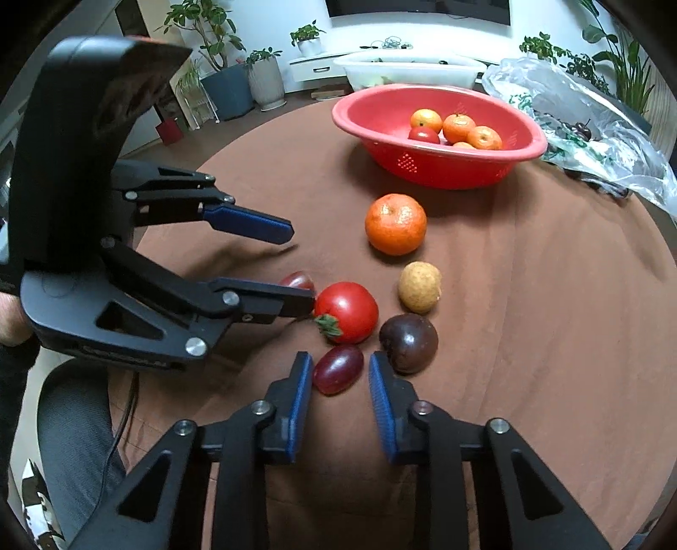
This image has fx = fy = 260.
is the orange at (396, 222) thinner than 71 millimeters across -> Yep.
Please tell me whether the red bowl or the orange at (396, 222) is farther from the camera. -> The red bowl.
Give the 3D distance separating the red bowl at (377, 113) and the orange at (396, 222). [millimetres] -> 172 millimeters.
